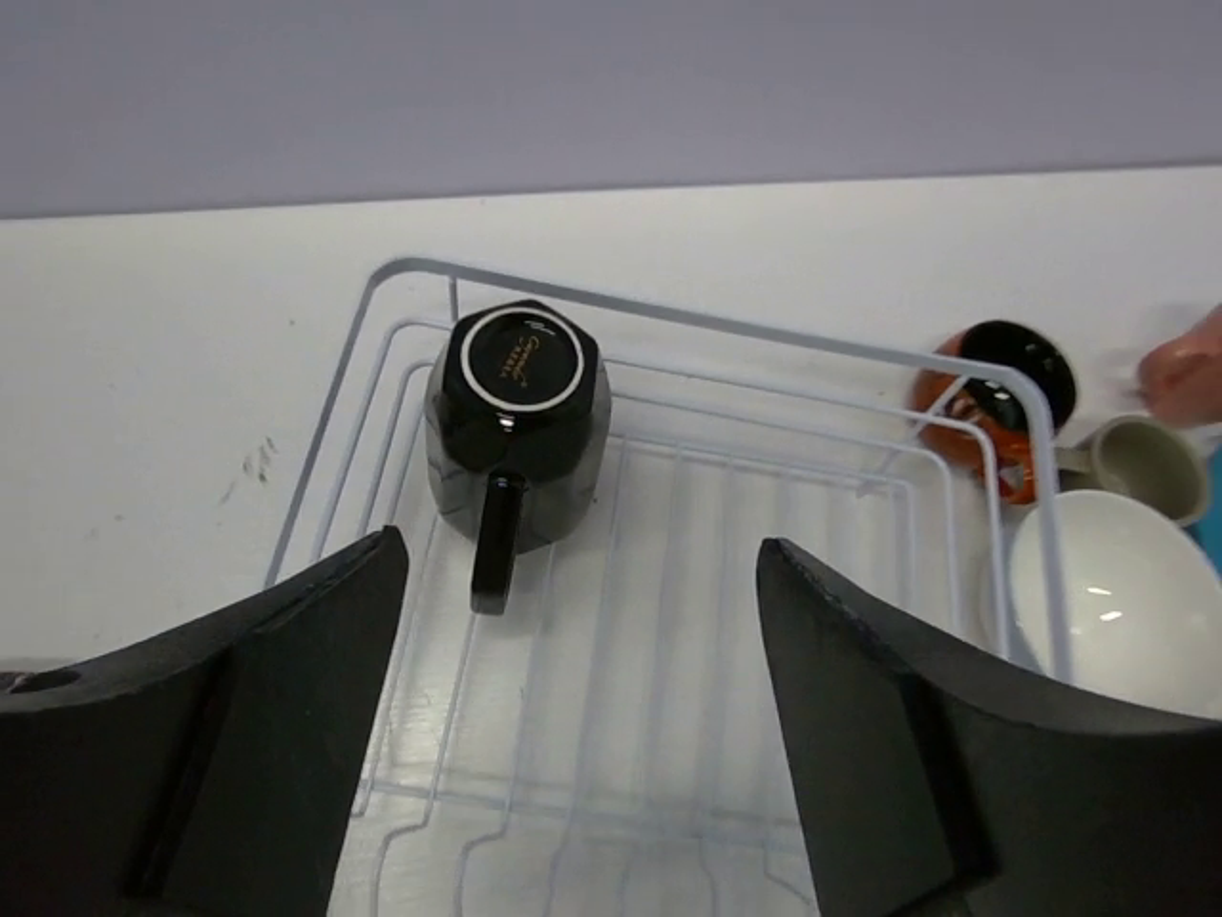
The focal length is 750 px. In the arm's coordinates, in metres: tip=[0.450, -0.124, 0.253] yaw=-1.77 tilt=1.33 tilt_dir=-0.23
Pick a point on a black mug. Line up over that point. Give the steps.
Black mug: at (520, 392)
Going straight down, the gripper lands at: (532, 710)
Offset right in the picture ≈ -0.015 m
Offset up in the picture ≈ 0.097 m
Picture right, in the arm's axes = (cos(yaw), sin(yaw)) = (cos(-1.77), sin(-1.77)) = (-0.198, -0.980)
Picture up, in the arm's axes = (-sin(yaw), cos(yaw)) = (0.980, -0.198)
Move = offset right × picture right + offset up × picture up = -0.015 × (-0.198, -0.980) + 0.097 × (0.980, -0.198) = (0.098, -0.005) m
Goal = tip + move = (0.450, -0.124) + (0.098, -0.005) = (0.548, -0.129) m
Distance to move = √(0.098² + (-0.005)²) = 0.098 m
Lined up before moving (within 0.02 m)? 0.098 ≥ 0.02, so no
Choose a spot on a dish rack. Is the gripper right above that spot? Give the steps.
Dish rack: at (579, 755)
Going straight down, the gripper lands at: (532, 710)
Offset right in the picture ≈ 0.023 m
Offset up in the picture ≈ -0.020 m
Picture right, in the arm's axes = (cos(yaw), sin(yaw)) = (cos(-1.77), sin(-1.77)) = (-0.198, -0.980)
Picture up, in the arm's axes = (-sin(yaw), cos(yaw)) = (0.980, -0.198)
Move = offset right × picture right + offset up × picture up = 0.023 × (-0.198, -0.980) + (-0.020) × (0.980, -0.198) = (-0.024, -0.019) m
Goal = tip + move = (0.450, -0.124) + (-0.024, -0.019) = (0.426, -0.143) m
Distance to move = √((-0.024)² + (-0.019)²) = 0.031 m
Lined up (within 0.02 m)? 0.031 ≥ 0.02, so no
